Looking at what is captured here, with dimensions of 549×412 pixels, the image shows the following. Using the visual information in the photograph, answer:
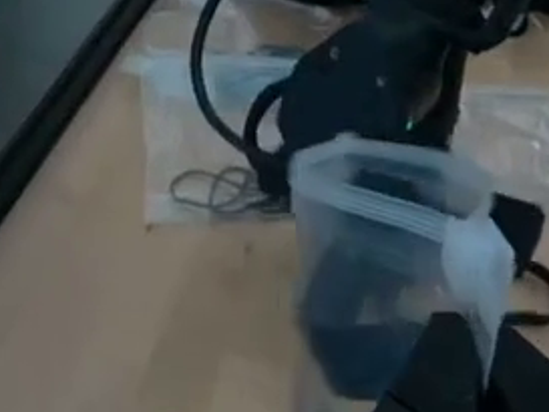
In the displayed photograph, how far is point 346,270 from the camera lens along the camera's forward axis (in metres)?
0.140

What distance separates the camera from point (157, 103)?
552 mm

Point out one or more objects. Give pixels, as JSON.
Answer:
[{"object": "clear bag", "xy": [377, 252]}]

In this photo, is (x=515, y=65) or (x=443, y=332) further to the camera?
(x=515, y=65)

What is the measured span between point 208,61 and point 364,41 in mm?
300

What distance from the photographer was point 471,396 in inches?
2.84

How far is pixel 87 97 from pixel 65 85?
0.018 metres

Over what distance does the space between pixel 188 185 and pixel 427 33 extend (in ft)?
0.848

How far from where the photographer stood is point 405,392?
73mm

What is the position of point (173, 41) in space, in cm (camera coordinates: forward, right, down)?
(60.4, -8.3, -14.4)

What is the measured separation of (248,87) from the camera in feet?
1.852

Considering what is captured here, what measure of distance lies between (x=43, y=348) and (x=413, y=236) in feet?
1.171

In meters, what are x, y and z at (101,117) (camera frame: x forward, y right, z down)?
(0.546, -0.129, -0.068)

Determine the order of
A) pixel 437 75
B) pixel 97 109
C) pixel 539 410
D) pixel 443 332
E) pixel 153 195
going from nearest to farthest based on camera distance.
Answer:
pixel 539 410 < pixel 443 332 < pixel 437 75 < pixel 153 195 < pixel 97 109

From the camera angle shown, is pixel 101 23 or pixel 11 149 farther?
pixel 101 23

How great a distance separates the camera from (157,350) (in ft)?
1.424

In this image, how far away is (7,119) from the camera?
1449 mm

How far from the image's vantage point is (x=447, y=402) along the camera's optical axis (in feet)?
0.230
